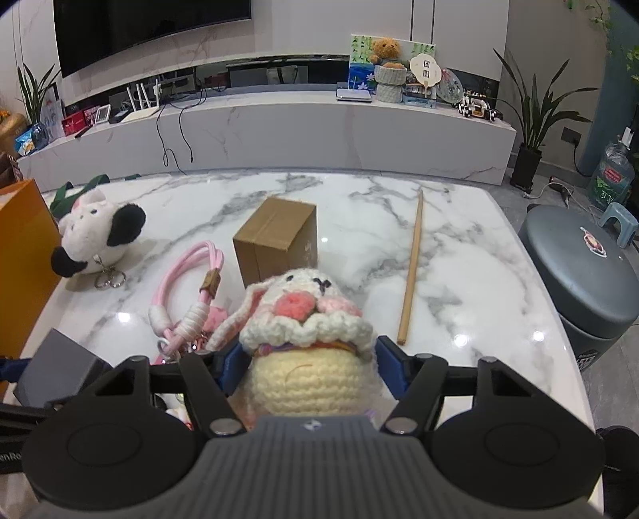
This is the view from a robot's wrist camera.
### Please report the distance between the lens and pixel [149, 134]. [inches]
Depth: 46.2 in.

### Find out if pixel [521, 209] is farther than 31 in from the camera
yep

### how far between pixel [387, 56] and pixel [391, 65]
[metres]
They're about 0.062 m apart.

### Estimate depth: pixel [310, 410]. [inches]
I'd say 3.7 in.

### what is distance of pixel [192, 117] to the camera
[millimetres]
Estimated at 1129 mm.

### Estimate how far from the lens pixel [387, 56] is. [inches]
Its depth is about 40.5 in.

